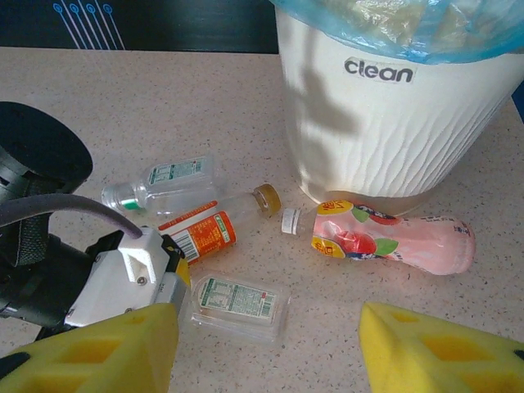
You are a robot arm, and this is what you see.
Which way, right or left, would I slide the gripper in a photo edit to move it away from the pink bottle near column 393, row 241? Left
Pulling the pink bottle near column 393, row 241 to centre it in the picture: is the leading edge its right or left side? Left
